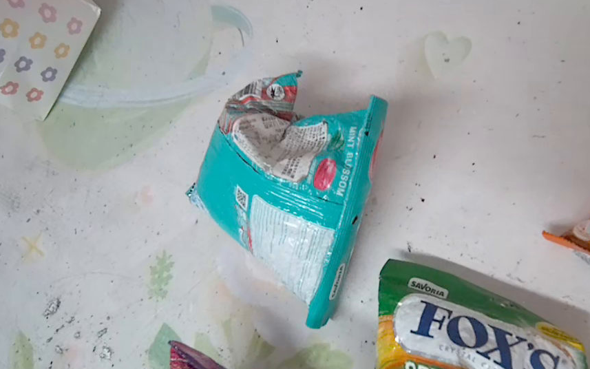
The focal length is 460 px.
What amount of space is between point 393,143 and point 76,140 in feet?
0.96

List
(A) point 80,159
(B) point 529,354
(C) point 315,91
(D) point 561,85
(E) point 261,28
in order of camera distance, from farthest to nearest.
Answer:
(A) point 80,159, (E) point 261,28, (C) point 315,91, (D) point 561,85, (B) point 529,354

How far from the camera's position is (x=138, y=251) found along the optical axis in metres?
0.38

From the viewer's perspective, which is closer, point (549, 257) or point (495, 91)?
point (549, 257)

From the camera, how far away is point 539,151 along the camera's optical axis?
0.27 m

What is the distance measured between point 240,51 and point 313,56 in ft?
0.22

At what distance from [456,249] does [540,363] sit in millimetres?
84

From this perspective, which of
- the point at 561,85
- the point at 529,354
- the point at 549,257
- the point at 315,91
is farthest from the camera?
the point at 315,91

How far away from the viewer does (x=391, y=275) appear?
0.27m

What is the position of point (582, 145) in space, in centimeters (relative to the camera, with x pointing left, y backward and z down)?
(-17.6, -26.3, -2.2)

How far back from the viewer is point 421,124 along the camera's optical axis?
31.2 centimetres

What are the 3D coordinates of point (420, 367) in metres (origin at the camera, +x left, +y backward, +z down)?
(-0.065, -0.225, 0.089)

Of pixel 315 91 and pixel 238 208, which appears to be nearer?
pixel 238 208

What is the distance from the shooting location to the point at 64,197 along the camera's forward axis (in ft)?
1.43

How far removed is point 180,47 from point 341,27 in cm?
14.8

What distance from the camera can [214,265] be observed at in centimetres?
35.0

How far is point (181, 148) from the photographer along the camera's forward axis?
39.6 cm

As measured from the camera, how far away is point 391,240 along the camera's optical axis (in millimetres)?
297

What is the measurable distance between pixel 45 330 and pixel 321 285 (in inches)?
9.98

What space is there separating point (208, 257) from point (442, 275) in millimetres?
176

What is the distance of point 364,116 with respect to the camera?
27.5cm

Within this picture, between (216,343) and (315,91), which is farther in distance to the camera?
(315,91)

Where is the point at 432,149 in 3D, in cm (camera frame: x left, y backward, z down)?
(-9.3, -30.4, -2.1)
